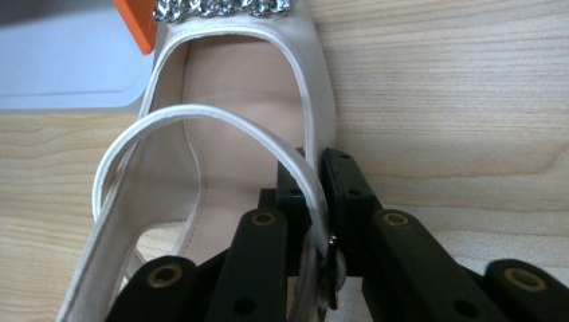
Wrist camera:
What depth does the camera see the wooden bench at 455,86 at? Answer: That's 12.3 centimeters.
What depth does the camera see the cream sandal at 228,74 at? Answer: That's 15.0 centimeters.
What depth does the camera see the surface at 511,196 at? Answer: That's 11.3 centimeters.
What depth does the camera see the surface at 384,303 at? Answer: That's 6.6 centimeters.
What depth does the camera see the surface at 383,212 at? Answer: That's 7.5 centimeters.
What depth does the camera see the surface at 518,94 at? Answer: That's 11.6 centimeters.
